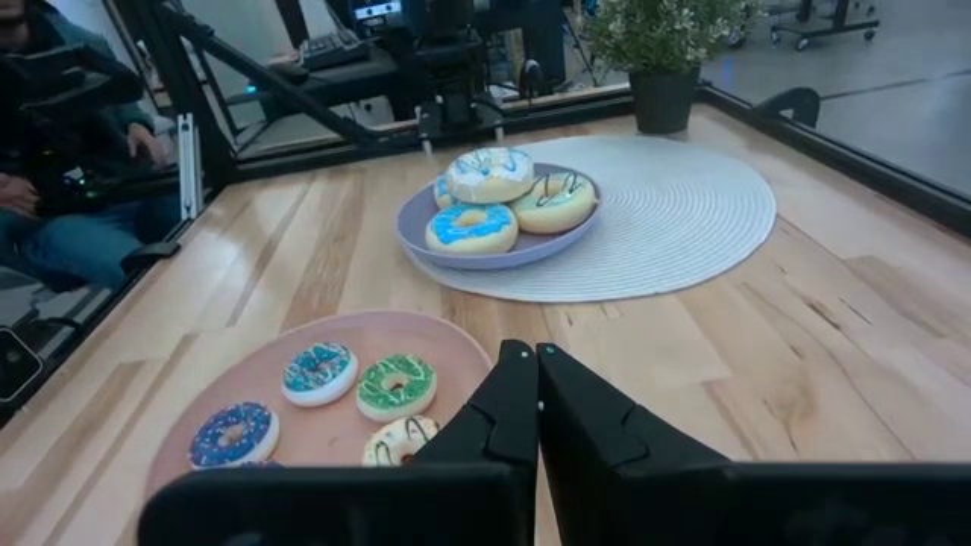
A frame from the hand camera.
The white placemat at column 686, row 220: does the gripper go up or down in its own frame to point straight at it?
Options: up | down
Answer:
down
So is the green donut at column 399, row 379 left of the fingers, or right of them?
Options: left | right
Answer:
left
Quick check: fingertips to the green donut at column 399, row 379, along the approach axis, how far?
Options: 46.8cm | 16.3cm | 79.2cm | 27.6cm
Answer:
16.3cm
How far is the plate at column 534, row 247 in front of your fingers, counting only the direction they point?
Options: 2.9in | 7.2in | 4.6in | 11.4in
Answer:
11.4in
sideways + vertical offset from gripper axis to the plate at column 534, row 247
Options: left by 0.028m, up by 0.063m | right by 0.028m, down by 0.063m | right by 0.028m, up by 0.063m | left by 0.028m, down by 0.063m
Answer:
right by 0.028m, down by 0.063m
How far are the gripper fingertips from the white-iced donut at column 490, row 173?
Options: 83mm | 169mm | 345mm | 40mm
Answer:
345mm
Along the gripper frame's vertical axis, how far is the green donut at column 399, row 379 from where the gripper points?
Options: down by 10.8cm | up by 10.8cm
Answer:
down by 10.8cm
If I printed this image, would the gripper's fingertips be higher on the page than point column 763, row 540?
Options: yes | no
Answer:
yes
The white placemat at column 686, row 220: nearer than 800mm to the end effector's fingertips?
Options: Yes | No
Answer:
Yes
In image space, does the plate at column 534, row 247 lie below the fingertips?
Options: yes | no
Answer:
no
